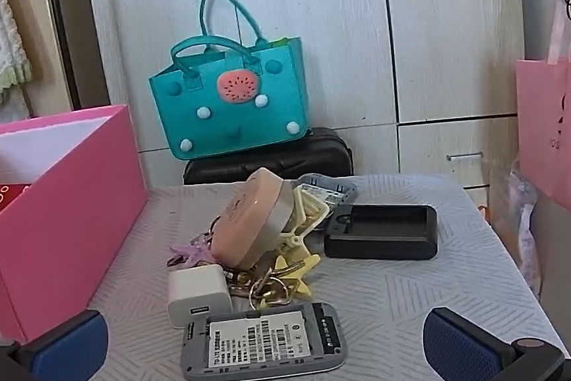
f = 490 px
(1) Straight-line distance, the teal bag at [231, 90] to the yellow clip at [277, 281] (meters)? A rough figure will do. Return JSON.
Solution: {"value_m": 0.70}
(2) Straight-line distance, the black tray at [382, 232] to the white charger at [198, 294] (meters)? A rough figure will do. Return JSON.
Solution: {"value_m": 0.17}
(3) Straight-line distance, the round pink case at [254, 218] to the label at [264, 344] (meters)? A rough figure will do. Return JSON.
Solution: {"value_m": 0.10}
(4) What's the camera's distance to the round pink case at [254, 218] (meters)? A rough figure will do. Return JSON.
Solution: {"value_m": 0.37}
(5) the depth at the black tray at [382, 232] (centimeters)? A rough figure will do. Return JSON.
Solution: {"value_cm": 40}
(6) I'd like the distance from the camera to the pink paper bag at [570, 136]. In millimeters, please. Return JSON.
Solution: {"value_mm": 732}
